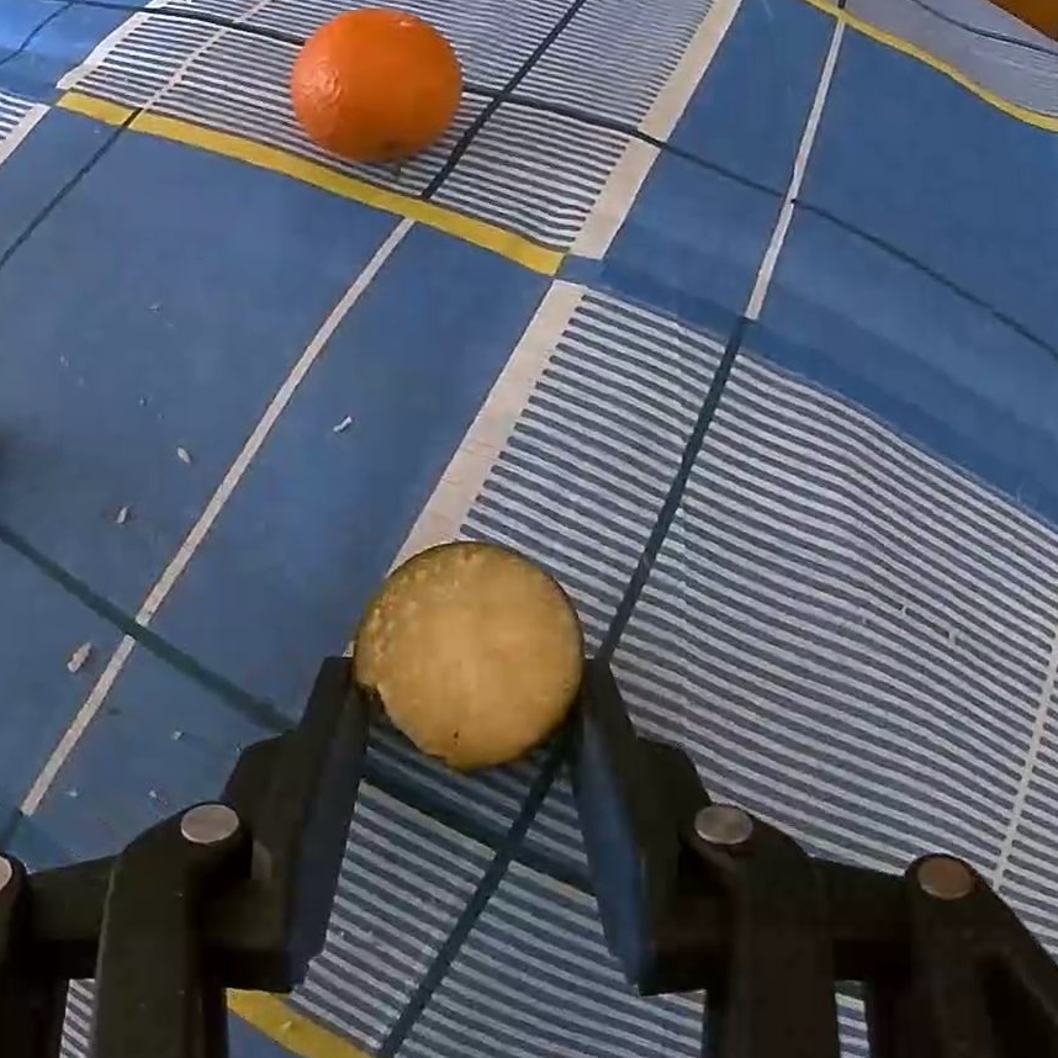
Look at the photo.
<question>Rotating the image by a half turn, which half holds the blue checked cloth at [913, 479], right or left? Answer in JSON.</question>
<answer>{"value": "left"}</answer>
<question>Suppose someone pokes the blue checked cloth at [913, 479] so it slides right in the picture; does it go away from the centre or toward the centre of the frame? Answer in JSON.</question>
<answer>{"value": "away from the centre"}</answer>
